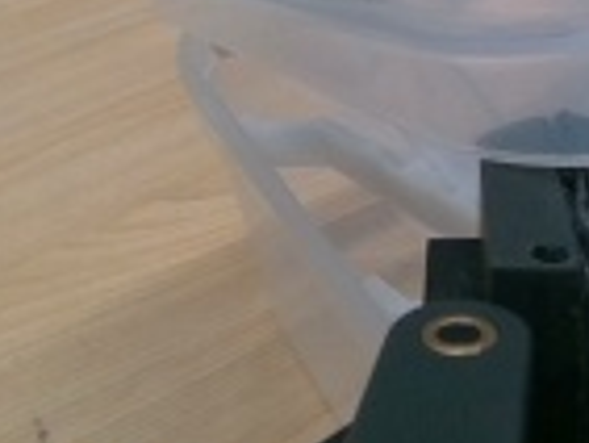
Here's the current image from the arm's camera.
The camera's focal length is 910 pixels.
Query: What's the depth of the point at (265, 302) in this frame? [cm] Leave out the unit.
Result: 29.5
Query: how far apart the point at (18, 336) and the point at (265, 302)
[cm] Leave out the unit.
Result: 7.5
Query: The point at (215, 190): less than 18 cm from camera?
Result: No
